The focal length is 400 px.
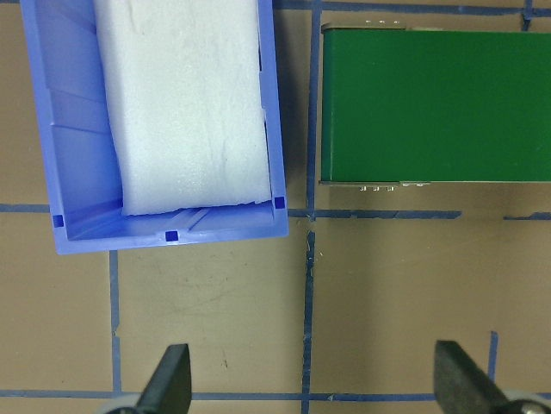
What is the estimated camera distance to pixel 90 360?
1.674 feet

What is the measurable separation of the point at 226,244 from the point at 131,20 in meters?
0.267

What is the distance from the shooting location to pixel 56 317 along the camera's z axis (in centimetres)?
50.2

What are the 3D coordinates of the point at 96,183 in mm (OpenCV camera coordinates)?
(-189, -25, 409)

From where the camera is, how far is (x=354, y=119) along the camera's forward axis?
402mm

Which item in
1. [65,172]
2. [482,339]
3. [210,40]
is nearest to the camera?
[65,172]

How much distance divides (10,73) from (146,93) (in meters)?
0.176

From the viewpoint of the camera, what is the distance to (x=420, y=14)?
0.460 metres

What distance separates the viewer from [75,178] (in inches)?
14.60

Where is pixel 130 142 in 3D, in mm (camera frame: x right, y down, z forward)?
(-163, -69, 431)

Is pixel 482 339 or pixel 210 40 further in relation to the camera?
pixel 482 339

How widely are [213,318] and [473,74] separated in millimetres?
403

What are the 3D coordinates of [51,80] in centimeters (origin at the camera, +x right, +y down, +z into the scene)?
(-19.7, -10.8, 34.1)

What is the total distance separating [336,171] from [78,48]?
11.03 inches

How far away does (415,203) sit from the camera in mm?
491

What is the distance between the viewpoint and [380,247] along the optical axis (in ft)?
1.634

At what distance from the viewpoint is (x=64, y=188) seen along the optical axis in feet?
1.157

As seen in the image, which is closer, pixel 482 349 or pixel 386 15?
pixel 386 15

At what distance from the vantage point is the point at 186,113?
42.8cm

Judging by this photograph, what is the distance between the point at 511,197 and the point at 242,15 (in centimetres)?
38.2

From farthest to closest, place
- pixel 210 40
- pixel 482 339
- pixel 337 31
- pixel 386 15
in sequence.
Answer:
pixel 482 339 → pixel 386 15 → pixel 210 40 → pixel 337 31

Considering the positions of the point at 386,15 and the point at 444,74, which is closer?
the point at 444,74

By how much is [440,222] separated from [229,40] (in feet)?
1.067
